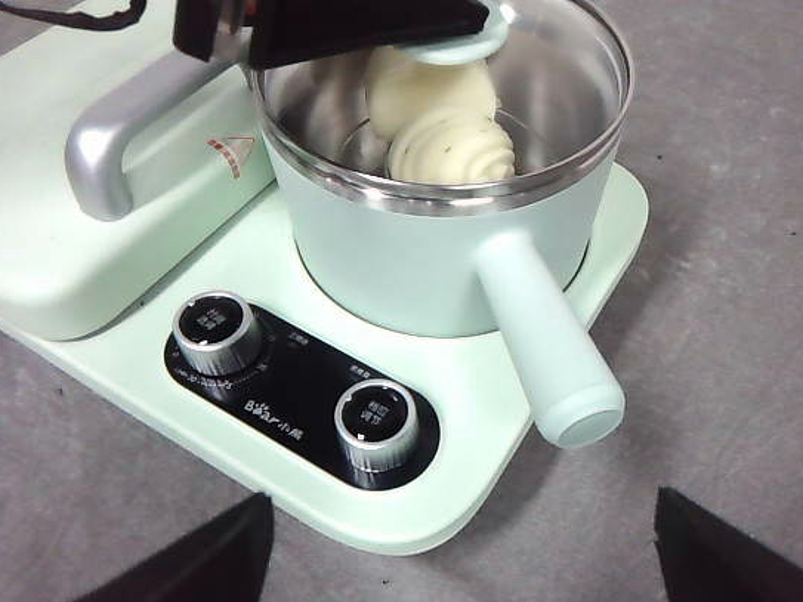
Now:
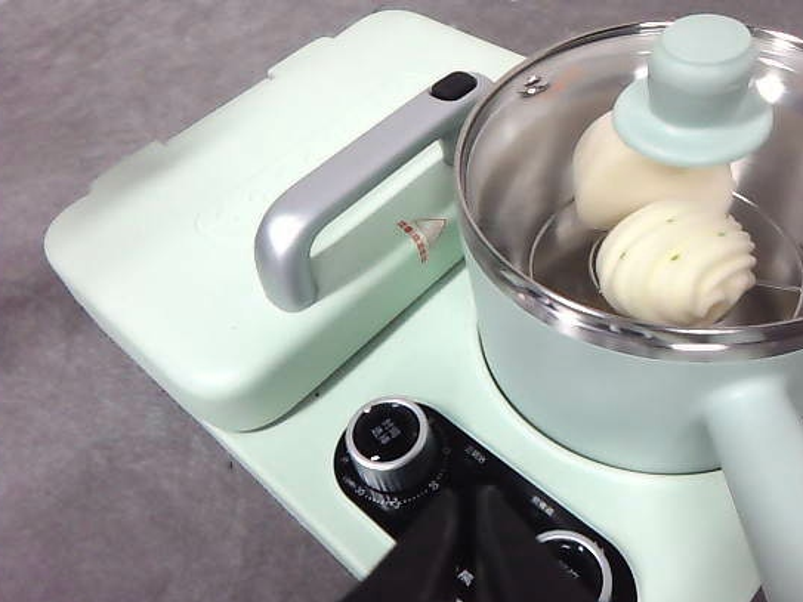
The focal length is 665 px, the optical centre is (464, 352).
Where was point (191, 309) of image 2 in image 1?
[3, 227]
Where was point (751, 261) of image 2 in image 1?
[510, 153]
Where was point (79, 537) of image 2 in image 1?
out of view
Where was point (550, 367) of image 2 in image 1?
[351, 242]
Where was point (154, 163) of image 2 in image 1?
out of view
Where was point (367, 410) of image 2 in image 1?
[192, 303]
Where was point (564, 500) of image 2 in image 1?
[378, 366]
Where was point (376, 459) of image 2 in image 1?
[204, 343]
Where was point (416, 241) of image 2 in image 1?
[227, 158]
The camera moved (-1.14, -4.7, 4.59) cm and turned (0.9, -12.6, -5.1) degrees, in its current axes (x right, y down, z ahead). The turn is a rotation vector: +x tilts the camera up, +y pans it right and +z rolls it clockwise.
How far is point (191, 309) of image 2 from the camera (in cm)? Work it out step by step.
Match in image 1: (3, 227)
Lens distortion: small
Without the rotation = (3, 227) rotated by (-0.9, 12.6, 5.1) degrees = (205, 221)
Disparity in y = 221 - 309 = -88 px
Pixels from centre = 221 - 352 = -131 px
Depth = (focal length · move down - pixels from centre · move ahead) / disparity = (665 · (-4.7) - (-131) · 4.59) / (-88) = (-3125.5 - (-601.29)) / (-88) = -2524.21 / (-88) = 28.7 cm
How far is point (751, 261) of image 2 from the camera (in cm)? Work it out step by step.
Match in image 1: (510, 153)
Lens distortion: small
Without the rotation = (510, 153) rotated by (-0.9, 12.6, 5.1) degrees = (679, 168)
Disparity in y = 168 - 261 = -93 px
Pixels from centre = 168 - 352 = -184 px
Depth = (focal length · move down - pixels from centre · move ahead) / disparity = (665 · (-4.7) - (-184) · 4.59) / (-93) = (-3125.5 - (-844.56)) / (-93) = -2280.94 / (-93) = 24.5 cm
